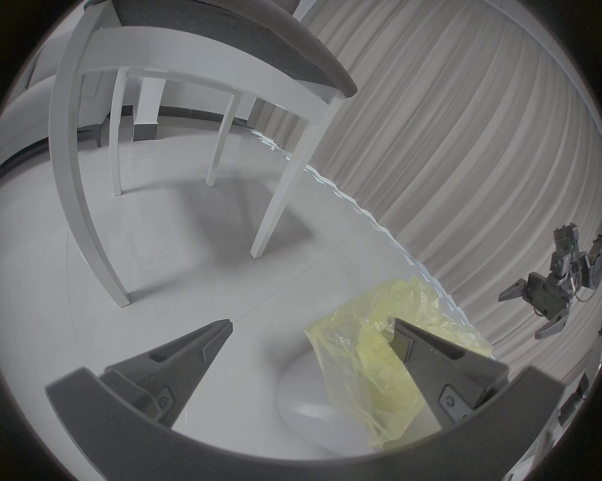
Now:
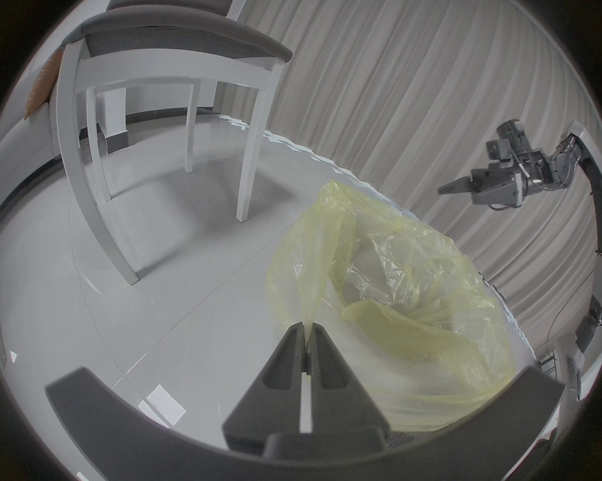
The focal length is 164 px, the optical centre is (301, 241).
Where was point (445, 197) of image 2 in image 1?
[460, 255]
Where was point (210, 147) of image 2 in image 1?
[236, 162]
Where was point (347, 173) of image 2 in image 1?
[367, 215]
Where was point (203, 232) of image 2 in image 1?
[211, 262]
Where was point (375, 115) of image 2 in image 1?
[405, 162]
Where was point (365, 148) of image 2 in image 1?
[390, 193]
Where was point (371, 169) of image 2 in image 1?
[392, 216]
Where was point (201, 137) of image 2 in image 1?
[229, 149]
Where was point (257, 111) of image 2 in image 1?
[302, 146]
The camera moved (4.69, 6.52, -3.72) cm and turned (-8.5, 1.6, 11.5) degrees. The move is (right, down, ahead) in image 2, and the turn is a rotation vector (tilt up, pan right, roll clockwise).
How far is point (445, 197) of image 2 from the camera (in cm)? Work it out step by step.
Match in image 1: (460, 255)
Lens distortion: too large to triangulate
Depth ≈ 94.3 cm
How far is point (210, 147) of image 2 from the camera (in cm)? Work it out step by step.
Match in image 1: (236, 162)
Lens distortion: too large to triangulate
Depth ≈ 78.9 cm
